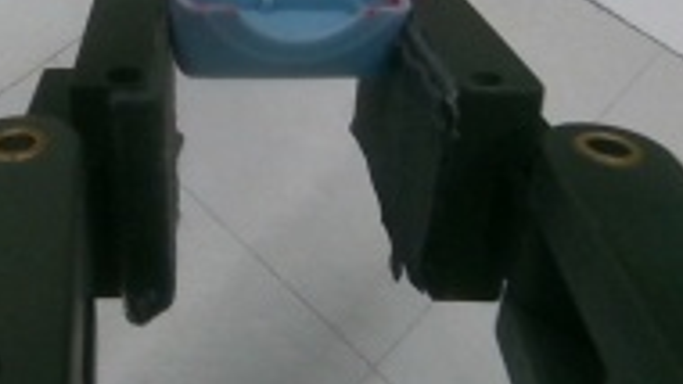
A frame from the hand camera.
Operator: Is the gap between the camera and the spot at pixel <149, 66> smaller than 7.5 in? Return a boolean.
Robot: True
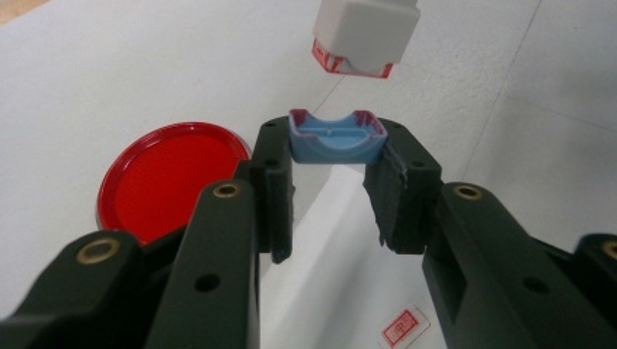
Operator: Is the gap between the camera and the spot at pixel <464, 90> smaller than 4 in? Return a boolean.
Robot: False
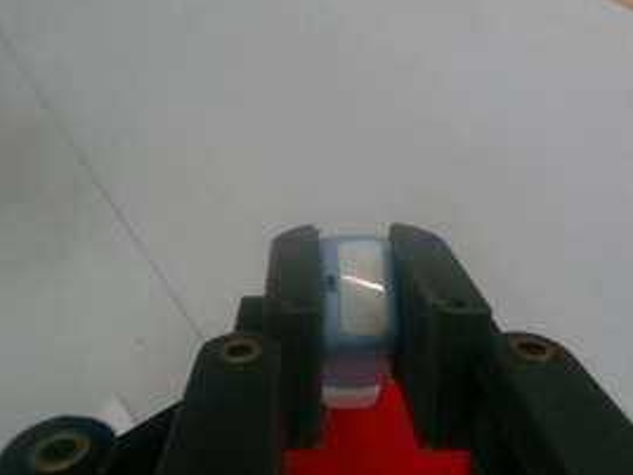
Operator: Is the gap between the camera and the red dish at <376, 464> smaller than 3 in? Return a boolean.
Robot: False
